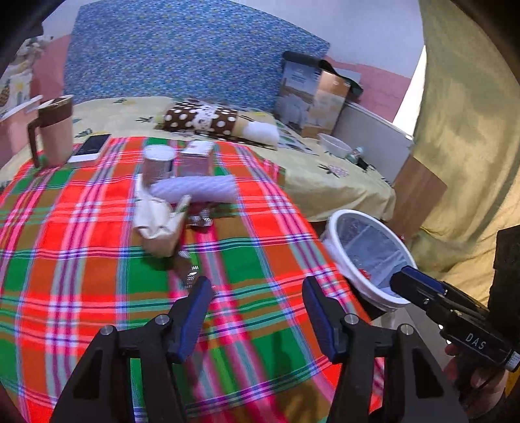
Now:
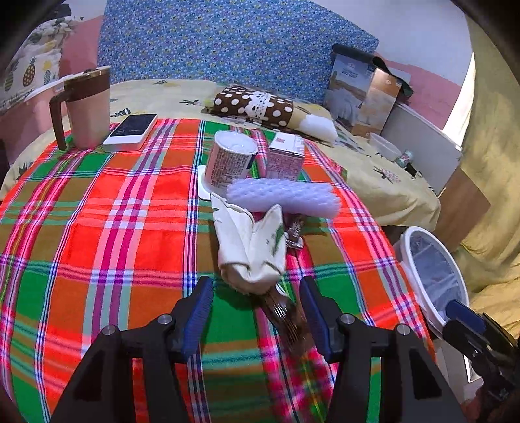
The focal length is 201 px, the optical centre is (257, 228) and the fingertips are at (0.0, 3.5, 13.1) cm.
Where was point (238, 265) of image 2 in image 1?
[142, 228]
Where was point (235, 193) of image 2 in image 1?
[156, 189]
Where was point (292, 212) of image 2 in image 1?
[202, 200]
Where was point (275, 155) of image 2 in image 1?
[186, 158]
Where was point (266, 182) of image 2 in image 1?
[179, 179]
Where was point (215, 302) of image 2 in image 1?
[139, 264]
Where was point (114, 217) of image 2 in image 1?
[76, 215]
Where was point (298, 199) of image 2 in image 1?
[202, 188]
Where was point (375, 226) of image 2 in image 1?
[292, 209]
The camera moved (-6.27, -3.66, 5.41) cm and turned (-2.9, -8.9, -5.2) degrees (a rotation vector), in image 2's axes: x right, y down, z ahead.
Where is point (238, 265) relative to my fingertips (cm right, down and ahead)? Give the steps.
In image 1: (142, 228)
Lens distortion: too large to triangulate
Estimated depth ~ 11.5 cm
Right of the camera = (x - centre x) * depth / focal length = (238 - 257) * 11.5 / 201 = -1.1 cm
Down from the camera = (y - centre y) * depth / focal length = (265 - 228) * 11.5 / 201 = 2.1 cm
From the fingertips = (right, down, depth) - fingertips = (-1.1, 2.1, 11.5) - (0.0, 3.5, 13.1) = (-1.1, -1.4, -1.6) cm
Would the fingertips close on that exact spot? maybe
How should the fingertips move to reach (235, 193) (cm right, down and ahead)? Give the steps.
In image 1: (156, 189)
Lens distortion: too large to triangulate
Estimated depth ~ 17.8 cm
Right of the camera = (x - centre x) * depth / focal length = (235 - 257) * 17.8 / 201 = -1.9 cm
Down from the camera = (y - centre y) * depth / focal length = (193 - 228) * 17.8 / 201 = -3.1 cm
From the fingertips = (right, down, depth) - fingertips = (-1.9, -3.1, 17.8) - (0.0, 3.5, 13.1) = (-1.9, -6.6, 4.7) cm
Would the fingertips close on that exact spot? no
